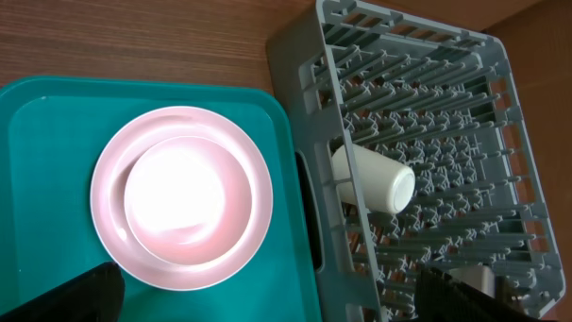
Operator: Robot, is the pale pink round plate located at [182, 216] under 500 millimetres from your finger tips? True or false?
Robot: true
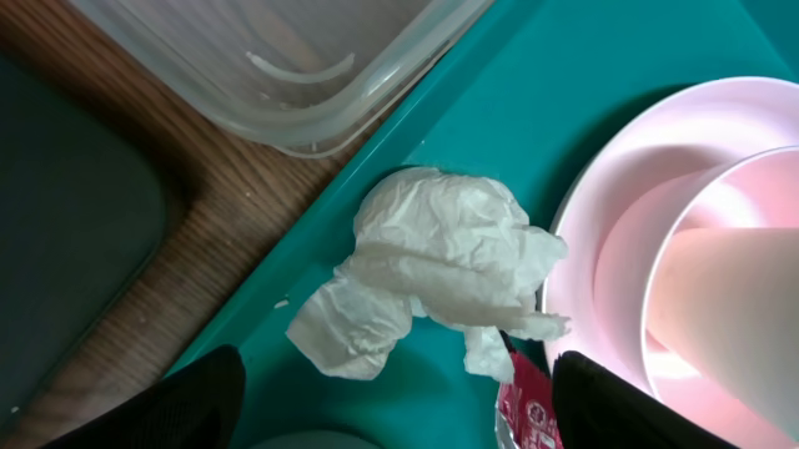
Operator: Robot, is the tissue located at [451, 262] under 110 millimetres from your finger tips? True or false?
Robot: true
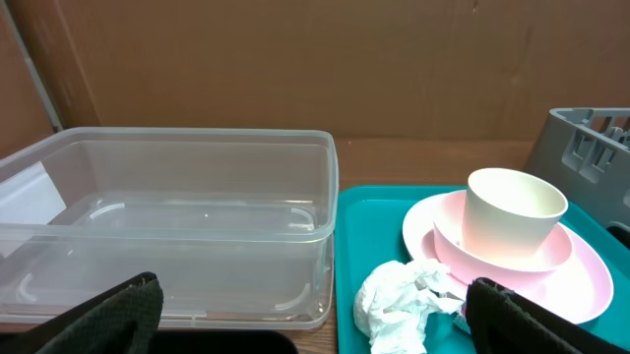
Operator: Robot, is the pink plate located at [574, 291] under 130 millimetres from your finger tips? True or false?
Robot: false
